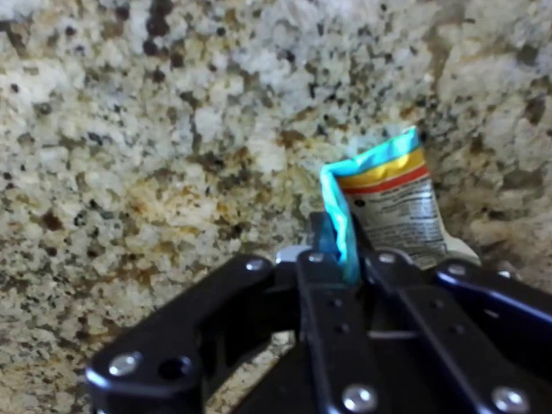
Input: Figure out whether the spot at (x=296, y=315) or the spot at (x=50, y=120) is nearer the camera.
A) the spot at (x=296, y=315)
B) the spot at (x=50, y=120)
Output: A
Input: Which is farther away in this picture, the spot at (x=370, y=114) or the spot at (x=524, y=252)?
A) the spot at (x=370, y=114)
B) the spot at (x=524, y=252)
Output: B
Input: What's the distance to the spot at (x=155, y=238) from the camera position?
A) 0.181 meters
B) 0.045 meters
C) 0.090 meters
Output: A
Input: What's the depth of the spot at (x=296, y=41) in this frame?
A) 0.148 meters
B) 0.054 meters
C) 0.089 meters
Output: A
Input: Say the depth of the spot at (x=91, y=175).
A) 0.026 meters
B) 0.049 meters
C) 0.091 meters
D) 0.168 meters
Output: D
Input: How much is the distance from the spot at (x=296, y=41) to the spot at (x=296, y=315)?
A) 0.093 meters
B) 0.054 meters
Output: A
